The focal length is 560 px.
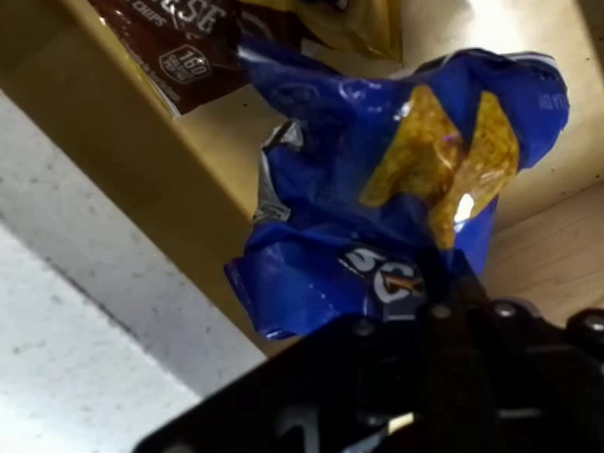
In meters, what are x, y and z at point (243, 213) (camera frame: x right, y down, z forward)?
(-0.030, -0.007, 0.298)

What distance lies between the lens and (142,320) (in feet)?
0.486

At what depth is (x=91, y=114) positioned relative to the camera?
26.3cm

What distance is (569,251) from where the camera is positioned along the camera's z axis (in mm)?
255

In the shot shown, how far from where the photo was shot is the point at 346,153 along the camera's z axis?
14.8cm

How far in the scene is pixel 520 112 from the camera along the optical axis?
0.144m

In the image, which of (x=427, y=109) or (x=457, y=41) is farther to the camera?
(x=457, y=41)

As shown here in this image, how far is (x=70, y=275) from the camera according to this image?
0.134m

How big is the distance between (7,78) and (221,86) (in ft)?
0.294

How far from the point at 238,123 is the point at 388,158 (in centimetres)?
14.5

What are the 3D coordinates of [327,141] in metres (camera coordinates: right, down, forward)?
(0.007, -0.023, 0.151)

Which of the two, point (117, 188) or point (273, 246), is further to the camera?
point (117, 188)

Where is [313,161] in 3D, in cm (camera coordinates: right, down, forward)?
(0.3, -1.8, 15.5)

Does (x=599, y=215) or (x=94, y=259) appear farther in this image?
(x=599, y=215)

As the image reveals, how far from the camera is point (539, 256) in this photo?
265 mm

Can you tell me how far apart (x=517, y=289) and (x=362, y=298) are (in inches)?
5.23

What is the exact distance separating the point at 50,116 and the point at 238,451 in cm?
21.3

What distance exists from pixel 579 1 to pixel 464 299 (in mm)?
177

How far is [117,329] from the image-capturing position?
0.455ft

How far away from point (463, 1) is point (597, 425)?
0.681ft

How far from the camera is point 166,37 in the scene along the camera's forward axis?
0.780ft
